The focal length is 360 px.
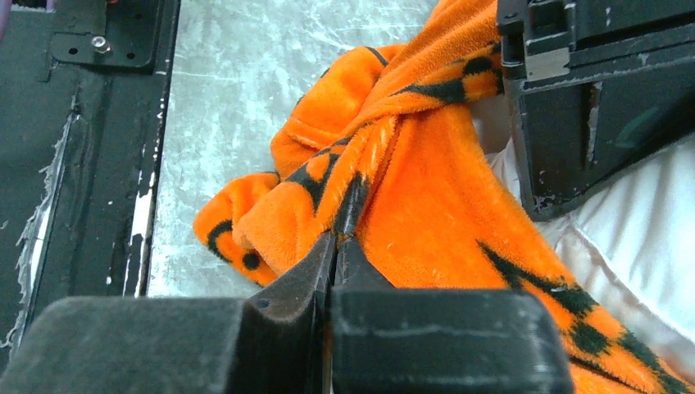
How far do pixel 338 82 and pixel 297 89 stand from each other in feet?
0.368

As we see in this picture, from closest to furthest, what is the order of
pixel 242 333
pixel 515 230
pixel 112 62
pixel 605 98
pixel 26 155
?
pixel 242 333 < pixel 605 98 < pixel 515 230 < pixel 26 155 < pixel 112 62

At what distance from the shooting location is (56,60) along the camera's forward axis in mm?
271

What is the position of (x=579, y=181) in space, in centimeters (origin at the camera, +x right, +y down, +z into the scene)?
(9.0, -0.5, 14.0)

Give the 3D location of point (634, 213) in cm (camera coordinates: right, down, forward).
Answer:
(10.5, 0.7, 13.1)

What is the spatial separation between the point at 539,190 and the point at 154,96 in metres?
0.283

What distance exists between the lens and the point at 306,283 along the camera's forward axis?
0.089 meters

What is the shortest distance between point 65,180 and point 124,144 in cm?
4.4

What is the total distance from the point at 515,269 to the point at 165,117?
271 mm

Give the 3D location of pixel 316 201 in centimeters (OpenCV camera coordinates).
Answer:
(-1.6, 0.3, 15.8)

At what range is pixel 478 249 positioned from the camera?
14.7 cm

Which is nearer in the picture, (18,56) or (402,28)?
(18,56)

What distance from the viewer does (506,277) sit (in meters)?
0.139

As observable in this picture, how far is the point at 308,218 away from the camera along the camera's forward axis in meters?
0.155

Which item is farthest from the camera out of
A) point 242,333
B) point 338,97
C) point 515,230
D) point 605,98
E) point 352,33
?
point 352,33

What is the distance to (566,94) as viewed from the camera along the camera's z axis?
113 mm

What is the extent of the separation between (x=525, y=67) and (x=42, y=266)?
0.956 ft

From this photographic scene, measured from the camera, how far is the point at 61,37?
0.903 ft

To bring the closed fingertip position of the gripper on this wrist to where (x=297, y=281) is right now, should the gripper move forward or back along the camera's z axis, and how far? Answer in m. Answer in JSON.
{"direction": "back", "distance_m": 0.059}

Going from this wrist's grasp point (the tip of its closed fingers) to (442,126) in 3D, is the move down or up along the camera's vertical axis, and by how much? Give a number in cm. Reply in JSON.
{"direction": "up", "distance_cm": 5.0}

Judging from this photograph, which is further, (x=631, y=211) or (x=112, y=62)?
(x=112, y=62)

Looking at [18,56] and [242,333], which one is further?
[18,56]

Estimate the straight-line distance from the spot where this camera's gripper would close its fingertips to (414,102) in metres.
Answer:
0.070

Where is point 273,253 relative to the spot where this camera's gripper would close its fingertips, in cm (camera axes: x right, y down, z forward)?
(-3.1, 0.8, 1.3)

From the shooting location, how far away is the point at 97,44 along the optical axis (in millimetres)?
277

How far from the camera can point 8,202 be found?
0.765 ft

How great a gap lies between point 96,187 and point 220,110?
0.106 meters
